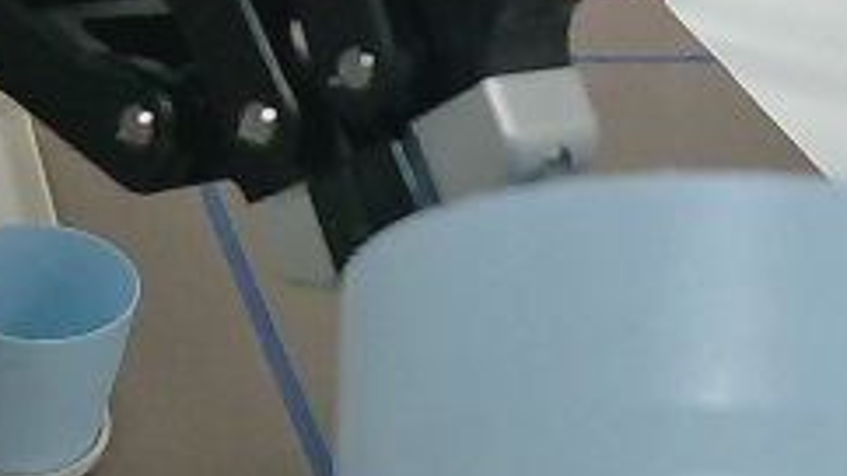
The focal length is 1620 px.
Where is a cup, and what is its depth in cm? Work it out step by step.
Pixel: (29, 295)
Edge pixels: (36, 225), (36, 474)
Span in pixels = 474 - 225 = 249 px
Physical span: about 9.8 cm
Distance from the camera = focal length * physical span / span in pixels = 1620 * 9.8 / 249 = 63.8 cm
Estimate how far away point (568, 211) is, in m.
0.128
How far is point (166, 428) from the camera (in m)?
0.695
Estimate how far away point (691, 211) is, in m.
0.126
